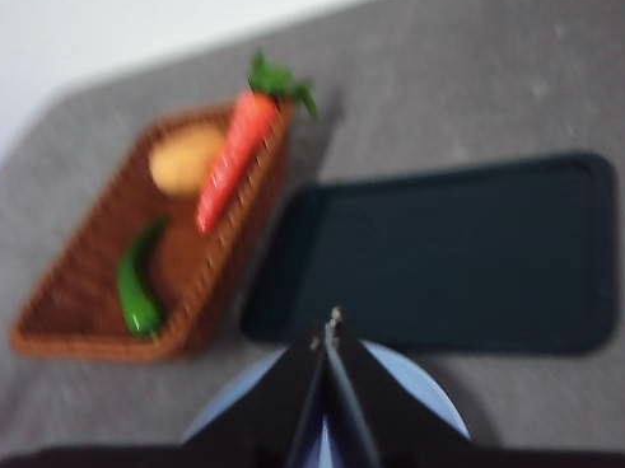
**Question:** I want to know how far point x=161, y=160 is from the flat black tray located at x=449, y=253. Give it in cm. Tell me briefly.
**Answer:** Somewhere around 28.8 cm.

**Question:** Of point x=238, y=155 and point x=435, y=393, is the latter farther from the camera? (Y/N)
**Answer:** N.

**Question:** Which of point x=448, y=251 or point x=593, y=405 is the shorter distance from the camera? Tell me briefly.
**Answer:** The closer one is point x=593, y=405.

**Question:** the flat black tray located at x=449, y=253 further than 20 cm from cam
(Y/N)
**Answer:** Y.

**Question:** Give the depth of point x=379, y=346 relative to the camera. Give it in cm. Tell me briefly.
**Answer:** The camera is 37.8 cm from point x=379, y=346.

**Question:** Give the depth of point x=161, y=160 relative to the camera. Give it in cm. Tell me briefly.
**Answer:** Looks like 54.1 cm.

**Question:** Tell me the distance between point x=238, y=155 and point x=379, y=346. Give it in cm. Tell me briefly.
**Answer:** Close to 22.1 cm.

